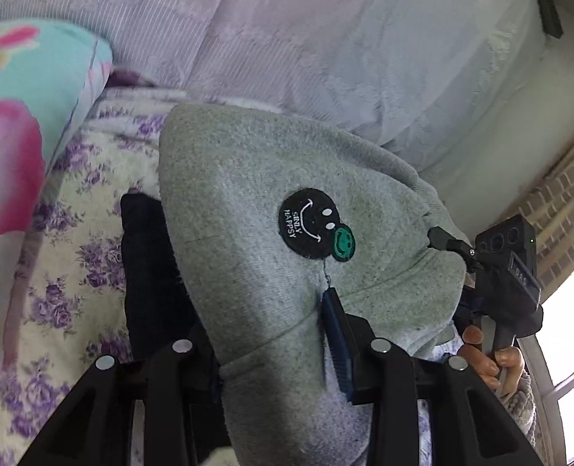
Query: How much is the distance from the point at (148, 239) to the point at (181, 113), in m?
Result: 0.125 metres
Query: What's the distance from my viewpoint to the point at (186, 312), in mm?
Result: 182 millimetres
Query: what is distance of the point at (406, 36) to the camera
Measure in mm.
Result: 351 millimetres
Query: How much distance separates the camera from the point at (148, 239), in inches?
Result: 7.8 inches
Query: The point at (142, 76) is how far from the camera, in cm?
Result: 31.9 centimetres
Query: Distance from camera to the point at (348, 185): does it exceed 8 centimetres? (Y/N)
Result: Y
